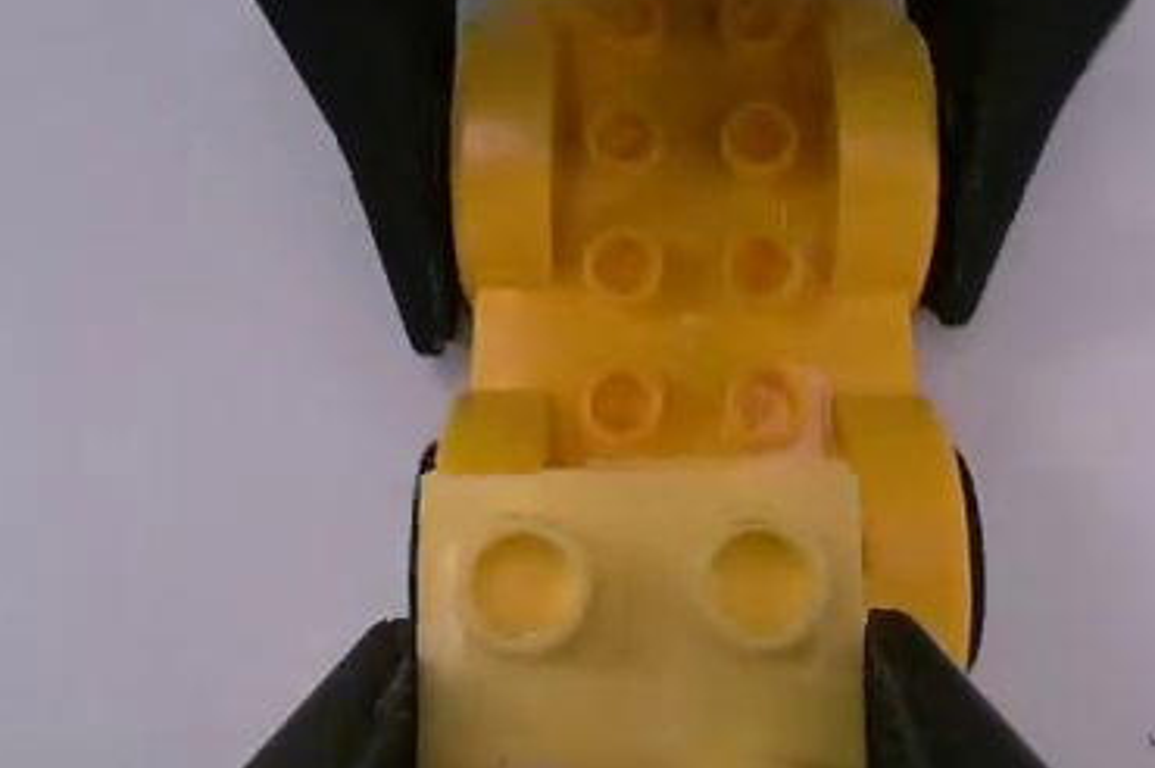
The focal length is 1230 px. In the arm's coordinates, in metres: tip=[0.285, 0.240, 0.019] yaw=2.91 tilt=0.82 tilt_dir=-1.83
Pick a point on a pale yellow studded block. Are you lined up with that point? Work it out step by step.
Pale yellow studded block: at (638, 725)
Where the gripper would land if it went straight down: (649, 688)
Gap right in the image ~ -0.001 m
Gap up in the image ~ -0.002 m
Image right, in the arm's axes = (cos(yaw), sin(yaw)) = (cos(2.91), sin(2.91)) = (-0.973, 0.230)
Image up, in the arm's axes = (-sin(yaw), cos(yaw)) = (-0.230, -0.973)
Move = gap right * image right + gap up * image up = -0.001 * (-0.973, 0.230) + (-0.002) * (-0.230, -0.973) = (0.001, 0.002) m
Goal = tip + move = (0.285, 0.240) + (0.001, 0.002) = (0.286, 0.242) m
Distance to move = sqrt(0.001**2 + 0.002**2) = 0.002 m
Lined up (within 0.02 m)? 0.002 < 0.02, so yes
